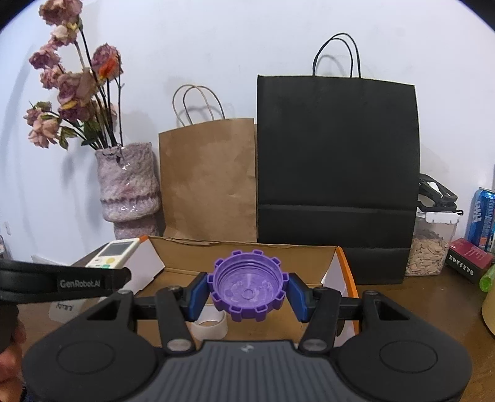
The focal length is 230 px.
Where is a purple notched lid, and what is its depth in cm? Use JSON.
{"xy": [247, 286], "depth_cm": 14.5}
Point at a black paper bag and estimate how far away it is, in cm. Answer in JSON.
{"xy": [337, 164], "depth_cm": 30.8}
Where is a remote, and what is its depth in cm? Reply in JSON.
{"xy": [113, 252], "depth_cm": 21.6}
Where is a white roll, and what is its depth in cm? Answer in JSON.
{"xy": [210, 326], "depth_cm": 24.1}
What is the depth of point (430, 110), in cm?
32.4
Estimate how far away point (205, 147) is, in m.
0.394
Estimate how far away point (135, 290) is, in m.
0.325
